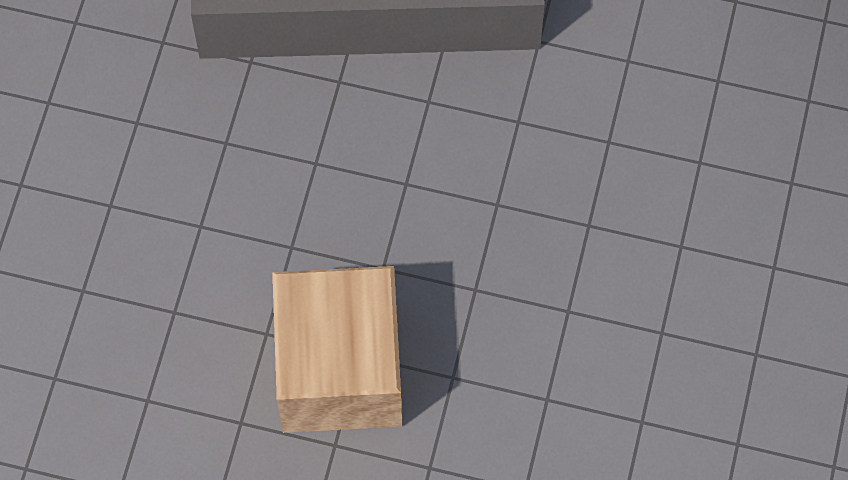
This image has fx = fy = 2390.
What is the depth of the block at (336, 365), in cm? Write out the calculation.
Actual size: about 4.6 cm
Edges: (332, 269), (340, 429)
Size in the image = sqrt((340 - 332)^2 + (429 - 269)^2) = 160 px
Distance from the camera = focal length * actual size / size in the image = 2390 * 4.6 / 160 = 68.7 cm
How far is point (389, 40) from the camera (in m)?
0.70
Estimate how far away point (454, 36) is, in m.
0.70
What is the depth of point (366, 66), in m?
0.71
